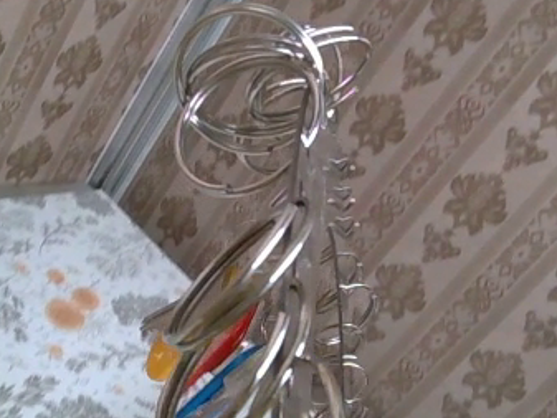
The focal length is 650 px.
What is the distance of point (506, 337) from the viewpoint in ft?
2.31

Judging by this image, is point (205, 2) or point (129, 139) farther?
point (129, 139)

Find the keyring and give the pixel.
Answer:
[291, 326]

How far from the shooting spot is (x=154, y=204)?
89.9 centimetres

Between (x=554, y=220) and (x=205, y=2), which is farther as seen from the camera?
(x=205, y=2)

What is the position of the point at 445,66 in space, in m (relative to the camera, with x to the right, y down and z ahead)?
(0.181, -0.154, 0.712)

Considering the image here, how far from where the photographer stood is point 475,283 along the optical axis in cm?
71.3

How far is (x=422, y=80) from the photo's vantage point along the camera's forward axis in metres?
0.72

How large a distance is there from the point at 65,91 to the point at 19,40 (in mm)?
111

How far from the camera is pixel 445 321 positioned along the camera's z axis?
0.73 metres

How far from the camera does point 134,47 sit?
2.570 feet

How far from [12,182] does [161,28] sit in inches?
10.33

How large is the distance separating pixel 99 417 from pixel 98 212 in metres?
0.33

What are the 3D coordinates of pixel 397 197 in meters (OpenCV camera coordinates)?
(0.136, -0.013, 0.745)

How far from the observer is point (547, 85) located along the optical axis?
669 millimetres

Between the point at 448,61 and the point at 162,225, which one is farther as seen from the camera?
the point at 162,225

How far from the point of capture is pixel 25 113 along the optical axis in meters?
0.71

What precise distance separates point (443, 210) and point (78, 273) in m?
0.41
